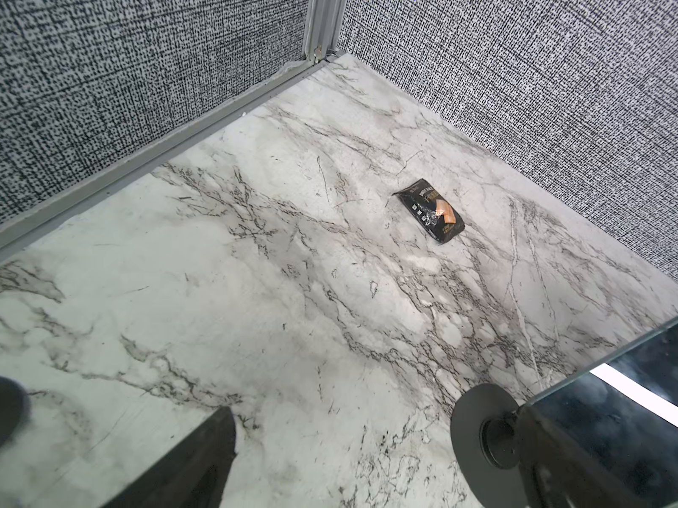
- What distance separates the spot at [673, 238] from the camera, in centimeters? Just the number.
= 41.6
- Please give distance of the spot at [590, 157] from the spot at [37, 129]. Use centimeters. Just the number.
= 64.9
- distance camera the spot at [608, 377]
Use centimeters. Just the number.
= 14.6
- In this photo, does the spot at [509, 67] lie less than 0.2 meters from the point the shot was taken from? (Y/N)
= N.
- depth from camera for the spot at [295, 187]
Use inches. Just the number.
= 11.3
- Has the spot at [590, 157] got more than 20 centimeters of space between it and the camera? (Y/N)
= Y.
